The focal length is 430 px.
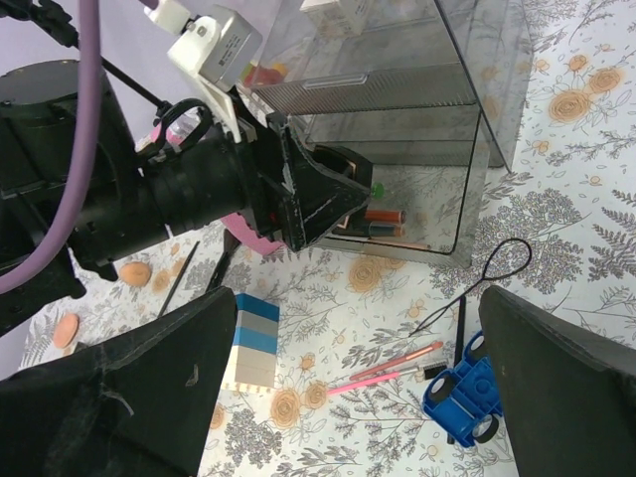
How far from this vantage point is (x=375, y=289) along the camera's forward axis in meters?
0.470

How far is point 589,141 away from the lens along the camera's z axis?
39.5 centimetres

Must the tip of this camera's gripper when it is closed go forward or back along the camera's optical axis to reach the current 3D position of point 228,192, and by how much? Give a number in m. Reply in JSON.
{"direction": "forward", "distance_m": 0.148}

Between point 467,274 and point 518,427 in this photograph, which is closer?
point 518,427

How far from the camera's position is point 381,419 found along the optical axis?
40.9cm

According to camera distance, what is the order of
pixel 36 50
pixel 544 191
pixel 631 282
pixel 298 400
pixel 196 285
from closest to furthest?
pixel 631 282 < pixel 544 191 < pixel 298 400 < pixel 196 285 < pixel 36 50

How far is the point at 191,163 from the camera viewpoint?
28.5 cm

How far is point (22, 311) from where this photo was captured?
272mm

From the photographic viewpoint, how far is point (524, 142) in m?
0.435

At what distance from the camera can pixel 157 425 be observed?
9.6cm

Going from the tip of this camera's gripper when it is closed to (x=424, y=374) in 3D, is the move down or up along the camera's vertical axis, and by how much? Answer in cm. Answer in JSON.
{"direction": "down", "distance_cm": 10.9}

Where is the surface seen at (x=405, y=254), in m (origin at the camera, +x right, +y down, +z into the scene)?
(0.078, 0.015, 0.375)

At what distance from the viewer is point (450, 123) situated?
15.40 inches

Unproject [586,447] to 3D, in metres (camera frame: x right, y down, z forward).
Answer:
(0.050, 0.039, 0.075)

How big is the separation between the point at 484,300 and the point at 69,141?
21.7cm

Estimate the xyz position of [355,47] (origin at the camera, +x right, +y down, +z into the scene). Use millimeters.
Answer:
(34, -172, 386)

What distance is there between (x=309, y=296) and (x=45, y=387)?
1.482ft

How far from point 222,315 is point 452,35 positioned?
257 mm

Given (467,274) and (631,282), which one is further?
(467,274)

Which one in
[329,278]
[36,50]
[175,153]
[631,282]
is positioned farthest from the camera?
[36,50]

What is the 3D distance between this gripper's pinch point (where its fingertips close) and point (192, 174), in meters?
0.176

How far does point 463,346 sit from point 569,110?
266mm

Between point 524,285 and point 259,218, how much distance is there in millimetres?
247

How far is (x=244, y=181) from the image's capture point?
0.959ft

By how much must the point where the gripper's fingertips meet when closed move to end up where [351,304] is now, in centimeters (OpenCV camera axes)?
(2.4, 5.4, 33.1)

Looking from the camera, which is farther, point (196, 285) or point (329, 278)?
point (196, 285)

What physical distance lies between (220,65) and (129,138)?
0.066 meters
